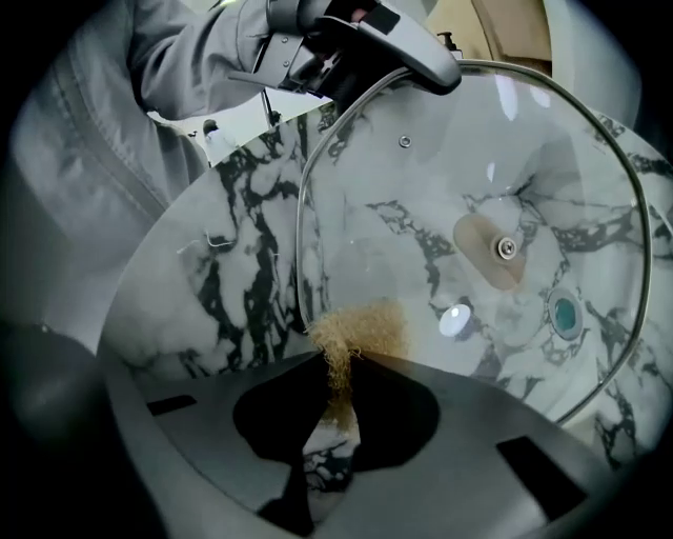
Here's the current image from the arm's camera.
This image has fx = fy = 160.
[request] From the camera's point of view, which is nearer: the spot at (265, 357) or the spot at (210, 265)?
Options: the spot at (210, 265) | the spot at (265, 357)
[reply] the spot at (210, 265)
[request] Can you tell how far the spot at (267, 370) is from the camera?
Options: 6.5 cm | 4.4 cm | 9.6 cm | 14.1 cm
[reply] 6.5 cm
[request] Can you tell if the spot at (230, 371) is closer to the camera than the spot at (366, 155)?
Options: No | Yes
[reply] Yes
